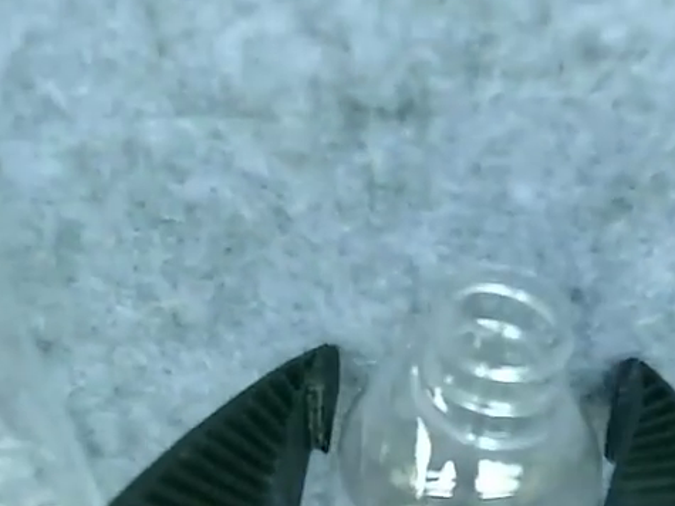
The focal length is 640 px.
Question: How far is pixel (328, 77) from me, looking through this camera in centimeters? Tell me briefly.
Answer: 9.4 cm.

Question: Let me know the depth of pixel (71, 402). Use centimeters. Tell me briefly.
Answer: 13.6 cm from the camera.

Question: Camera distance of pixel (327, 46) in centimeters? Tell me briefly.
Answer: Roughly 9.1 cm from the viewpoint.

